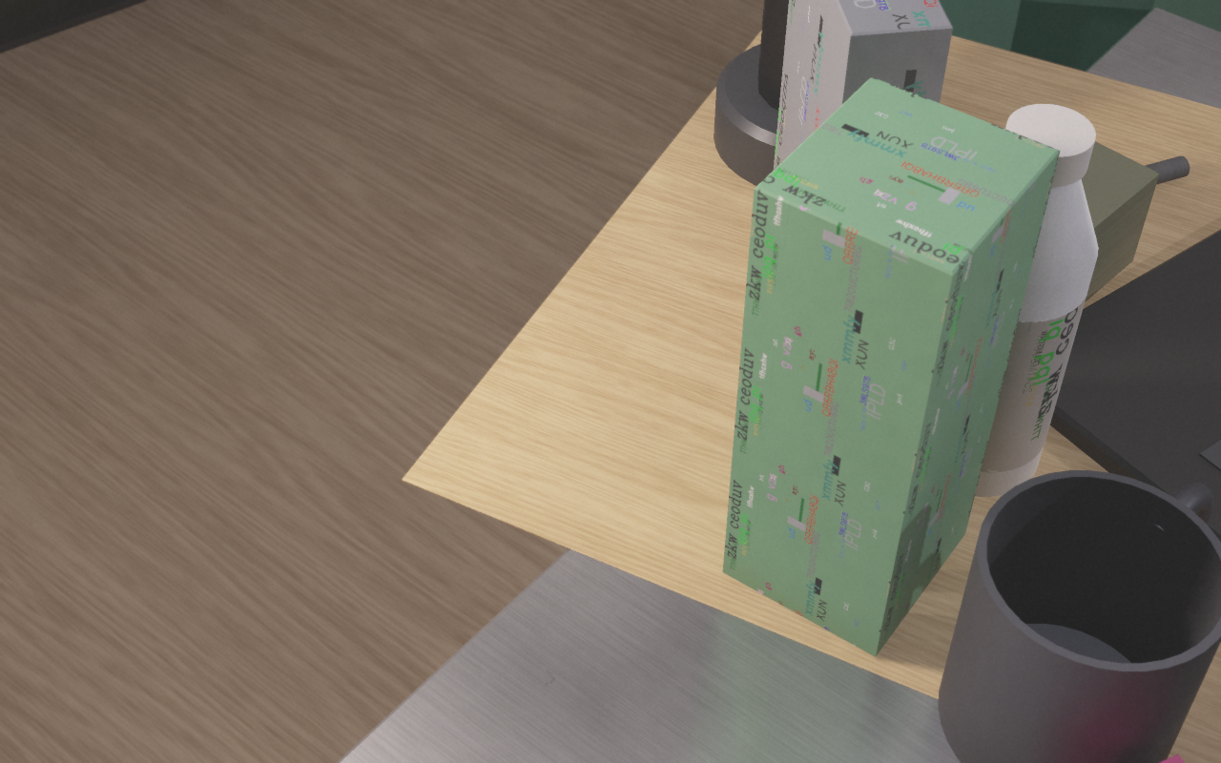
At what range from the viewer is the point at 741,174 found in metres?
0.790

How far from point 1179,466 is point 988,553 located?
14.1 cm

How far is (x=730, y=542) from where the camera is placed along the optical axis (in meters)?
0.611

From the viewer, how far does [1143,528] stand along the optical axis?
21.81 inches

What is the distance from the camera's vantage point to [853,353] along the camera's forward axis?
0.509 m

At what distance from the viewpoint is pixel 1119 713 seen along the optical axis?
50.9 cm

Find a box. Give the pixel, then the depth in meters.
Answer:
[876, 353], 0.503 meters

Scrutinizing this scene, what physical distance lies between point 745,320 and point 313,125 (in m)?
1.743

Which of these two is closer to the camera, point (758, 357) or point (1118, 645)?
point (758, 357)

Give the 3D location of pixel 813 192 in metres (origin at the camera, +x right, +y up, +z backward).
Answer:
(0.061, 0.057, -0.490)

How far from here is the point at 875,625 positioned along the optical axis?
0.587 metres

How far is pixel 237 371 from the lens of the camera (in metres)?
1.859

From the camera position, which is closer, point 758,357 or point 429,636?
point 758,357

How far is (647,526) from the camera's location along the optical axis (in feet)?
2.110

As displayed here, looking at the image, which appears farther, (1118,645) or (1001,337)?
(1118,645)

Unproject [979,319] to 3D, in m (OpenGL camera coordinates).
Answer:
(0.116, 0.019, -0.512)

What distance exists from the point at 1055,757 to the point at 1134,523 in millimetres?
85

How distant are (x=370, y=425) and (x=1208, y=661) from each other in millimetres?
1369
